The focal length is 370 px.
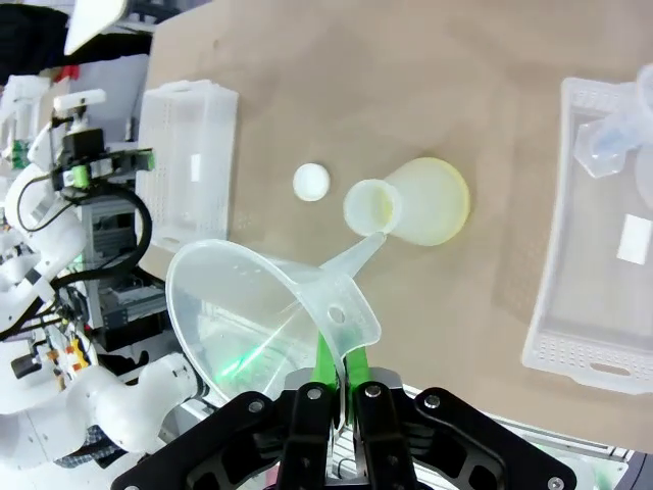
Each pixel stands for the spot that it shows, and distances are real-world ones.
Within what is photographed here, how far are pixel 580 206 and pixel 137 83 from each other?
2.90 m

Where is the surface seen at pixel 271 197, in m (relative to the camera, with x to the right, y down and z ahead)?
(-0.088, -0.083, 0.571)

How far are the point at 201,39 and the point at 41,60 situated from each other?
1.35m

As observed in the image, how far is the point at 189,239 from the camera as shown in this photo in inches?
24.91

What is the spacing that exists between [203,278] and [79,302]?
5.904ft

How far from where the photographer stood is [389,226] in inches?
11.63

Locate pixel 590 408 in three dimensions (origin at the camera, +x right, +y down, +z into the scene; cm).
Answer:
(32.9, 19.9, 35.0)

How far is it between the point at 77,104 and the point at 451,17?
0.50 meters

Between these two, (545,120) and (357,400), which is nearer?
(357,400)

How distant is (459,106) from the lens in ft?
1.31

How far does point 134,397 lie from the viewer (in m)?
0.60

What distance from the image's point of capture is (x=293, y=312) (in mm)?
175

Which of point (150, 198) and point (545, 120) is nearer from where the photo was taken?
point (545, 120)

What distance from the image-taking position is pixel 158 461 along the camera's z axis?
7.5 cm

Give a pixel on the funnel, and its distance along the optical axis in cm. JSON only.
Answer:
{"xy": [254, 312], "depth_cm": 17.6}

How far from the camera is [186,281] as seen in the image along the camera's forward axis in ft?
0.54

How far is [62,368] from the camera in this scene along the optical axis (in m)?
1.96

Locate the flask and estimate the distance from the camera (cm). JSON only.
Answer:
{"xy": [413, 202], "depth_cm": 30.2}

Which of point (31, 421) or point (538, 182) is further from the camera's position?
point (31, 421)
